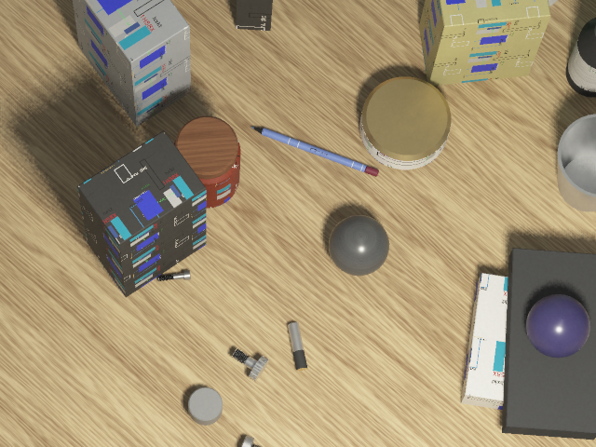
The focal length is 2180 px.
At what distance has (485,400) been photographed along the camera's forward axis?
1.988 m

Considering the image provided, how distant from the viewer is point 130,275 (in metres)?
1.974

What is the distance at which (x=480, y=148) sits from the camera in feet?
6.851

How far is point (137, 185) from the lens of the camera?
188.6 centimetres

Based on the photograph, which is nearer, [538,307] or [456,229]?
[538,307]

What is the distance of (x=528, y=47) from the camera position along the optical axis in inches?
80.26

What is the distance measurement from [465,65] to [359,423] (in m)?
0.353

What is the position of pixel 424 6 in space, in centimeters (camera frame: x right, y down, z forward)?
(12.0, -20.7, 207.3)

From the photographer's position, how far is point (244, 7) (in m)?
2.065

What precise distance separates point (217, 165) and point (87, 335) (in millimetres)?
204

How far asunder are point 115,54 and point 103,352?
0.907 ft

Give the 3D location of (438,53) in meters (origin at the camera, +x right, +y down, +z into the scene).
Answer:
(0.130, -0.158, 2.024)

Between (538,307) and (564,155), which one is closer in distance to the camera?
(538,307)

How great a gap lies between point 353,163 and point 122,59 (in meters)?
0.259

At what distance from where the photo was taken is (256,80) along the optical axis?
2.100 metres

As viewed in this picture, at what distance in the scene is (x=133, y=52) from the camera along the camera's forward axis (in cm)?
192.7
